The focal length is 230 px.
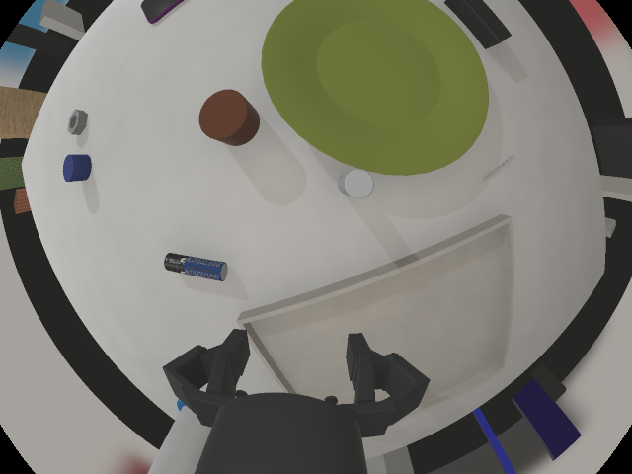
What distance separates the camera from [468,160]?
179mm

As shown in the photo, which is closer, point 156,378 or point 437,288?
point 437,288

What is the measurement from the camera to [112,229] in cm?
20.2

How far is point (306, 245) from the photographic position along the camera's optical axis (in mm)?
201

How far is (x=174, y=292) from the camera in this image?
0.712 feet

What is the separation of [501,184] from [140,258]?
40.7 centimetres

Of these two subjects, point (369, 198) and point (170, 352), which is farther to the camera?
point (170, 352)

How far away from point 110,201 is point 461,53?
41.5cm

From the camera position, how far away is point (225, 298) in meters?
0.216

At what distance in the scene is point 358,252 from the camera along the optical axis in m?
0.201

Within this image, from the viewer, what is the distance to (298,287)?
21.1 centimetres

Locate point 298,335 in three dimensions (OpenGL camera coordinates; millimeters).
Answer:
(-18, -101, -220)

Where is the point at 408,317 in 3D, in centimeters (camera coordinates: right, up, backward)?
(9.6, -8.3, -21.3)

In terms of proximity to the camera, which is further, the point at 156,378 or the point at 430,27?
the point at 156,378

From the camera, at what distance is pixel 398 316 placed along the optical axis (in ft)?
0.700

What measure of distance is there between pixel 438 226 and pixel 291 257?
141mm

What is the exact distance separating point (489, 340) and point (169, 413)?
56.3 centimetres
